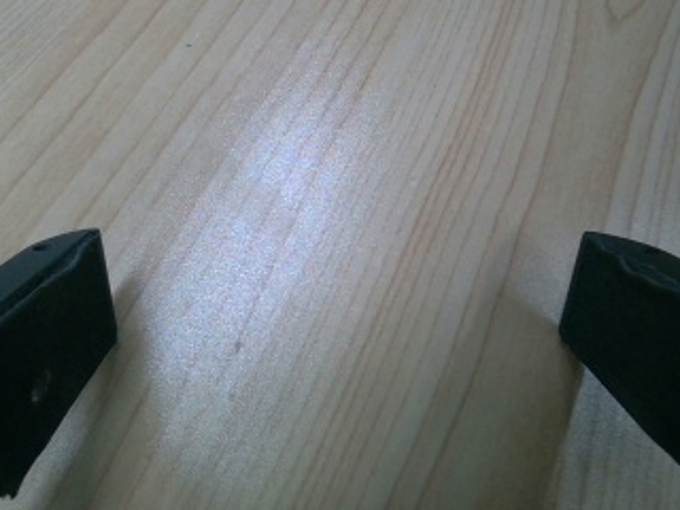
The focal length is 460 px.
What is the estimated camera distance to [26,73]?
4.56 inches

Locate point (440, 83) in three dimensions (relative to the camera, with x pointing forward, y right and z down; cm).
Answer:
(12.4, 2.7, -4.5)

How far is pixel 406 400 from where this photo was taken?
92 millimetres

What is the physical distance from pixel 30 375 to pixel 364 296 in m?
0.062

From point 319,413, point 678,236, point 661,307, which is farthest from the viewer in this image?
point 678,236

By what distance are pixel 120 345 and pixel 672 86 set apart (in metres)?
0.153

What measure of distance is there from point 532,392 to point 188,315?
72mm

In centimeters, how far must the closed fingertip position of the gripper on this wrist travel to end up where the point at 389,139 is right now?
3.3

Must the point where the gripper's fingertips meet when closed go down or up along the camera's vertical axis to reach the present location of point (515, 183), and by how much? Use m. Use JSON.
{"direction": "up", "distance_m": 0.019}

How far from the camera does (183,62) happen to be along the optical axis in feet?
0.397

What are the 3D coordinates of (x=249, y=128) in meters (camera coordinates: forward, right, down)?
(0.114, -0.023, -0.032)

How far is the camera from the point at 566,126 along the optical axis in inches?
4.79

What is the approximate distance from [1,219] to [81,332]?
1.94 inches

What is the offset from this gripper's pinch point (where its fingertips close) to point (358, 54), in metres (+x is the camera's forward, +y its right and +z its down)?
(0.014, 0.003, -0.057)

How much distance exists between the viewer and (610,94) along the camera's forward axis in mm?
127

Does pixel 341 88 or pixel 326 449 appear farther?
pixel 341 88

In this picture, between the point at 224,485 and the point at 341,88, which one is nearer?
the point at 224,485

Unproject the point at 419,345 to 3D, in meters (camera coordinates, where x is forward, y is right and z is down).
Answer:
(0.097, 0.016, 0.019)

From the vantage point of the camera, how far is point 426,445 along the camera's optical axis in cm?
8.9

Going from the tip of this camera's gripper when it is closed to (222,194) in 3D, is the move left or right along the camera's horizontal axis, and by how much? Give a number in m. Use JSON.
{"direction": "left", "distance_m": 0.030}

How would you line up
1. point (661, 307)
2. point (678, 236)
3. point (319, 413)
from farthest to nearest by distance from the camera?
point (678, 236), point (319, 413), point (661, 307)

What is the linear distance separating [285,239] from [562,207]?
0.065 meters

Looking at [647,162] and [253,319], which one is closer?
[253,319]

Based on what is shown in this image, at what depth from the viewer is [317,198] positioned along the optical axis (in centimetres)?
10.8

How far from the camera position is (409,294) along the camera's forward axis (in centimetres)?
10.1

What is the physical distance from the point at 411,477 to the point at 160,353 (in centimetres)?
5.4

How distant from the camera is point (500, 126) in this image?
120 millimetres
